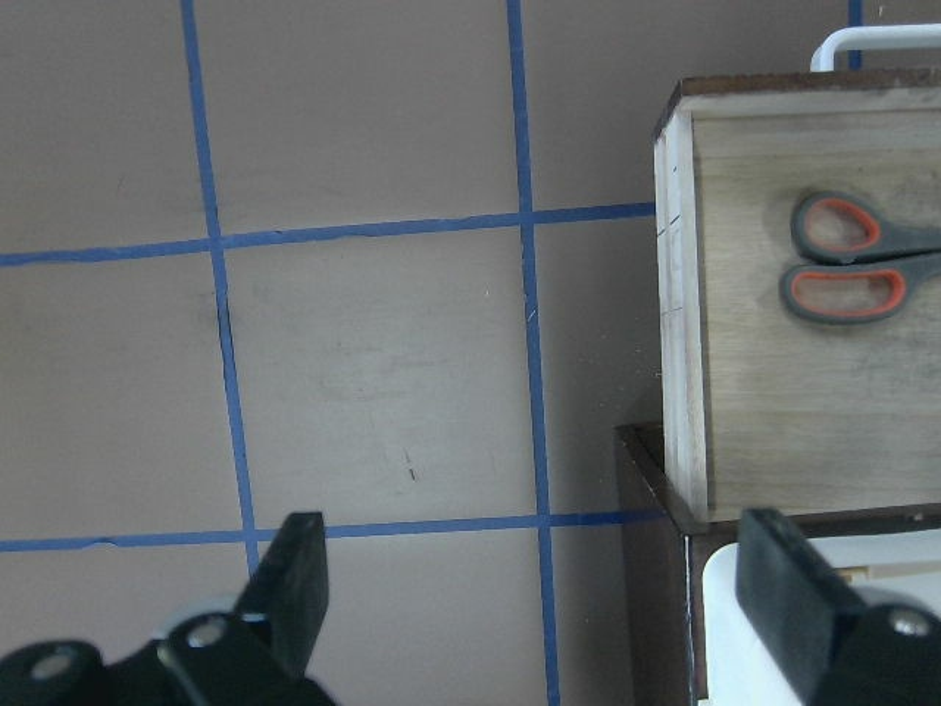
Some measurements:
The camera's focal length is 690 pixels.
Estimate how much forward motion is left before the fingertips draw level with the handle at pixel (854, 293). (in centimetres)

Approx. 25.3 centimetres.

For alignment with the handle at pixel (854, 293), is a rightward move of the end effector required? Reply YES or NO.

YES

